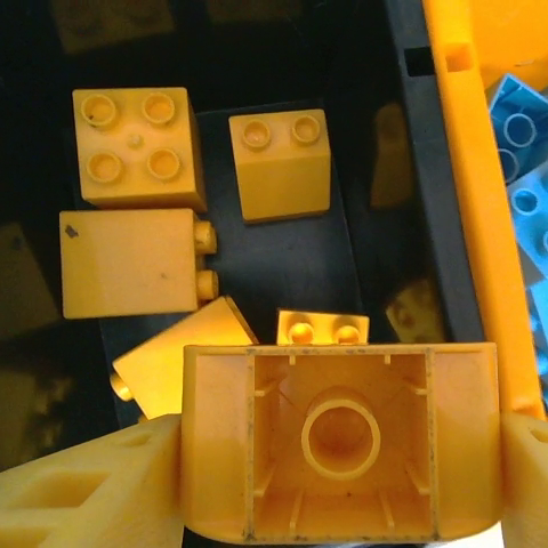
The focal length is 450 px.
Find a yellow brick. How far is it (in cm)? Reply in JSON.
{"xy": [281, 148], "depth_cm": 14.5}
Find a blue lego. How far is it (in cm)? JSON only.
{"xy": [530, 125], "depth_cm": 17.0}
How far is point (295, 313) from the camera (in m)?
0.16
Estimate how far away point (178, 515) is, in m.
0.09
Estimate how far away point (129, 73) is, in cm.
13.4
